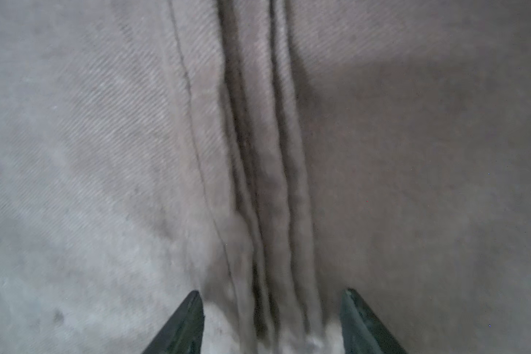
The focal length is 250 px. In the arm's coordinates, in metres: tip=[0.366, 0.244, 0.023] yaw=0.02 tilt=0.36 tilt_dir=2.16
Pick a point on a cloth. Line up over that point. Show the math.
Cloth: pixel (168, 95)
Going straight down, the gripper lands at: (280, 302)
Error right in the picture ≈ -0.040 m
Error up in the picture ≈ 0.074 m
Picture right, in the arm's axes = (cos(yaw), sin(yaw)) = (cos(0.02), sin(0.02)) = (1.000, 0.020)
Picture up, in the arm's axes = (-sin(yaw), cos(yaw)) = (-0.020, 1.000)
Move = error right * picture right + error up * picture up = -0.040 * (1.000, 0.020) + 0.074 * (-0.020, 1.000) = (-0.041, 0.073) m
New position = tip + move = (0.366, 0.244) + (-0.041, 0.073) = (0.325, 0.317) m
Length of the move = sqrt((-0.041)^2 + 0.073^2) = 0.084 m
Lined up before moving (within 0.02 m)? 0.084 >= 0.02, so no
